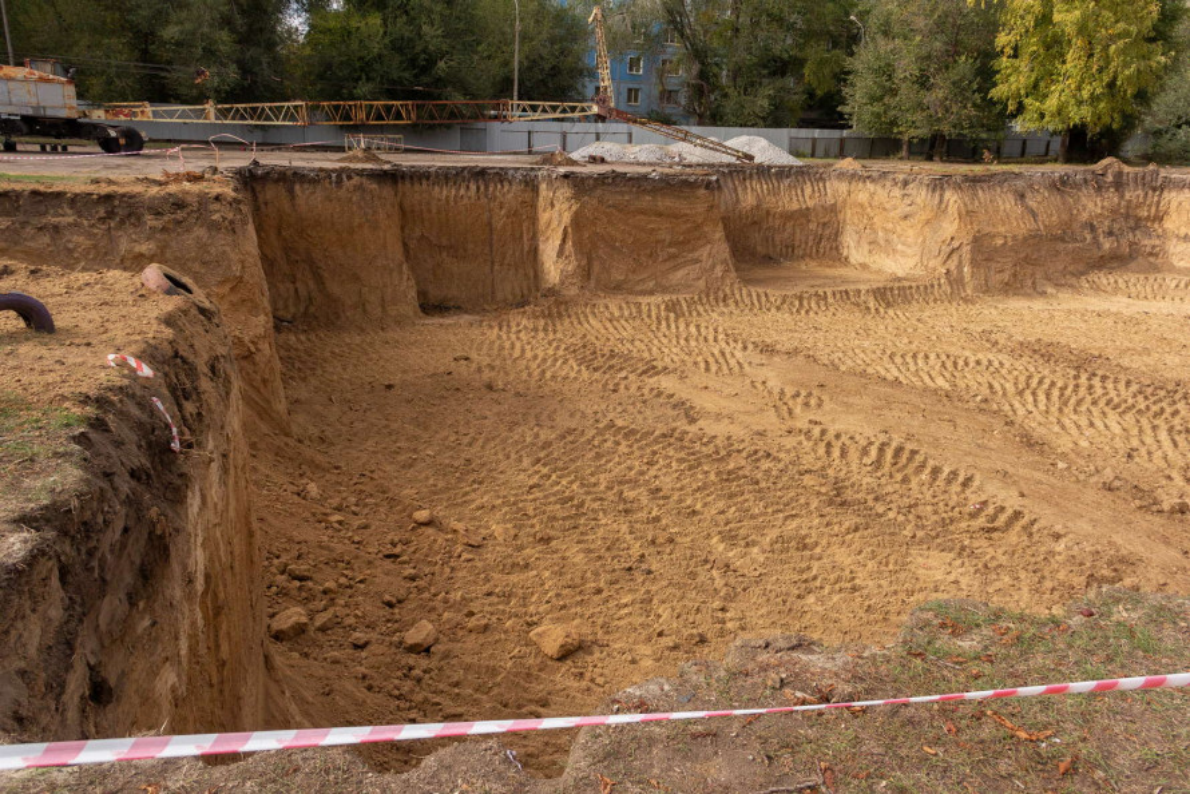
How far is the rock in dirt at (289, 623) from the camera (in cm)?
544.5
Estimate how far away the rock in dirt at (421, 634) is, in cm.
564.5
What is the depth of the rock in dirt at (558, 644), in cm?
576.6
